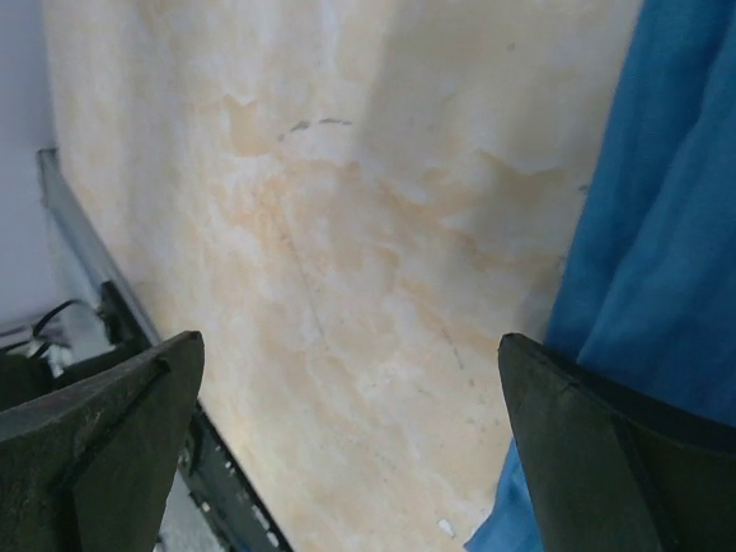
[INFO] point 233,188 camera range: 26.4 cm.
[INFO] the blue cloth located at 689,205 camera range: 9.3 cm.
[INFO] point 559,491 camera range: 10.8 cm.
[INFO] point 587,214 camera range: 11.3 cm.
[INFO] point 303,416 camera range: 27.4 cm.
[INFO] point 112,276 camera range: 47.8 cm.
